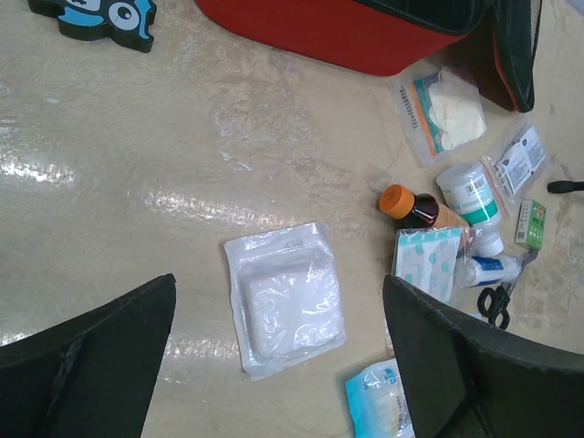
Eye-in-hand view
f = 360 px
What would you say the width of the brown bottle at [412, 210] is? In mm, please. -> Just about 32 mm.
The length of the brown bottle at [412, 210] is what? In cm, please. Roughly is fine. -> Around 8 cm, longest side.
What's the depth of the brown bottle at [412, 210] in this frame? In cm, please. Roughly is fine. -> Somewhere near 32 cm.
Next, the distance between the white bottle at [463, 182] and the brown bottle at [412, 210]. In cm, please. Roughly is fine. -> Best guess: 7 cm.
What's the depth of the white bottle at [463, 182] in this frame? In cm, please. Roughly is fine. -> I'd estimate 35 cm.
